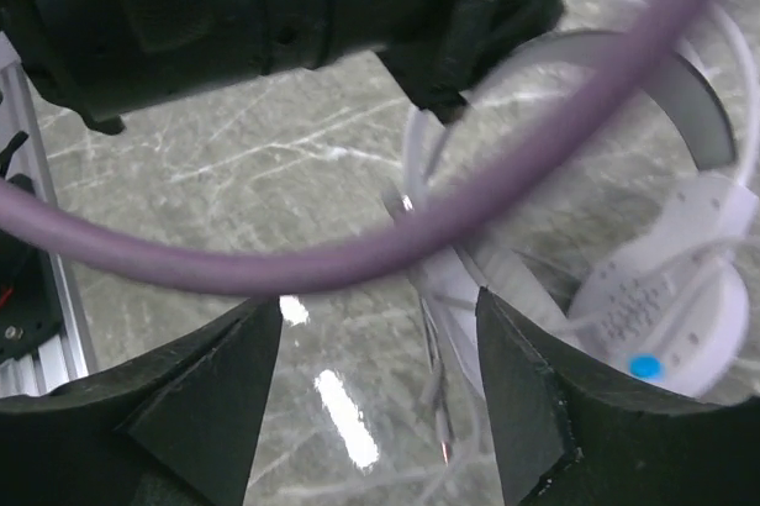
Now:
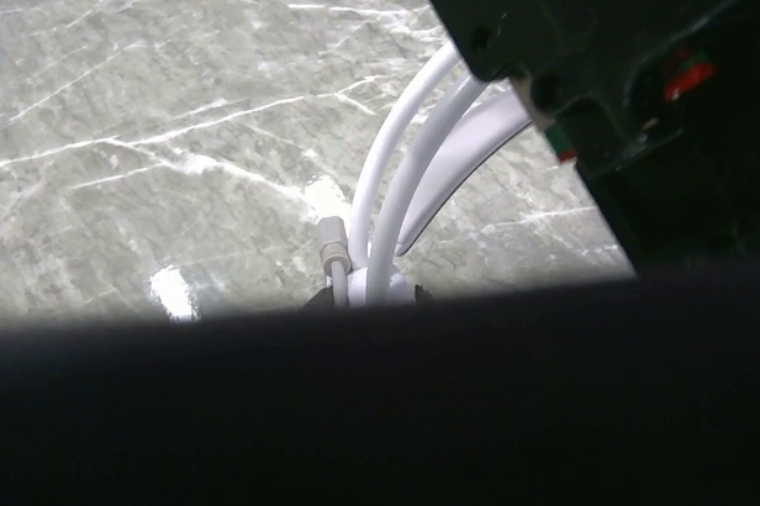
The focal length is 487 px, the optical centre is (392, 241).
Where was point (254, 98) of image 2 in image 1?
[369, 103]
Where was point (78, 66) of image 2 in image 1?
[248, 98]
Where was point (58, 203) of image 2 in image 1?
[244, 189]
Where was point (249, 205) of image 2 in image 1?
[372, 176]
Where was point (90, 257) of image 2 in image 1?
[268, 221]
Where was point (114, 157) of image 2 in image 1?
[277, 155]
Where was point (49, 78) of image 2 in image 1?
[231, 109]
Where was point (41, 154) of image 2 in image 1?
[230, 159]
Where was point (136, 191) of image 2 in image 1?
[294, 176]
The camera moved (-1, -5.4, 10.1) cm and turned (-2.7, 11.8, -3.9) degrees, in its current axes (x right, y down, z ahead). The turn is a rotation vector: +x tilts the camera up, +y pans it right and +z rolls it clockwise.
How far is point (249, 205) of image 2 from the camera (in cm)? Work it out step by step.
Same point in image 1: (372, 176)
Lens distortion: small
Without the rotation = (372, 176) rotated by (2.7, -11.8, 3.9) degrees = (274, 145)
Shift in y = 145 - 205 = -60 px
Pixels from centre = 145 - 241 = -96 px
Depth = (focal length * move down - pixels from centre * move ahead) / shift = (487 * (-5.4) - (-96) * 10.1) / (-60) = (-2629.8 - (-969.6)) / (-60) = -1660.2 / (-60) = 27.7 cm
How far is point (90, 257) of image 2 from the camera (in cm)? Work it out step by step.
Same point in image 1: (268, 221)
Lens distortion: small
Without the rotation = (268, 221) rotated by (2.7, -11.8, 3.9) degrees = (156, 183)
Shift in y = 183 - 257 = -74 px
Pixels from centre = 183 - 241 = -58 px
Depth = (focal length * move down - pixels from centre * move ahead) / shift = (487 * (-5.4) - (-58) * 10.1) / (-74) = (-2629.8 - (-585.8)) / (-74) = -2044 / (-74) = 27.6 cm
